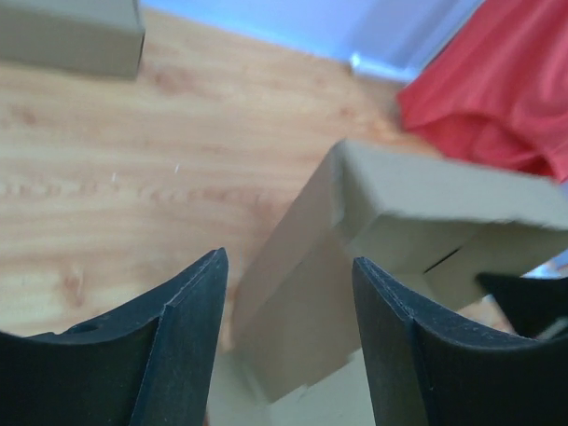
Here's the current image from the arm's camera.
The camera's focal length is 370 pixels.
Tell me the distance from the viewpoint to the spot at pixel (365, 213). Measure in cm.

Depth: 19.5 centimetres.

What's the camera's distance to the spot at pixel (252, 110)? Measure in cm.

That's 50.7 centimetres.

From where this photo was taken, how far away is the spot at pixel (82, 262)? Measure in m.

It's 0.301 metres away.

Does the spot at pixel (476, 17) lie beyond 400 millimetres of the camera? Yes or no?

Yes

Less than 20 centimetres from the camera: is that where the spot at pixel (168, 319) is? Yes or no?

Yes

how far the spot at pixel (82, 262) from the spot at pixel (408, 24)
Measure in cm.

My estimate is 71.6 centimetres.

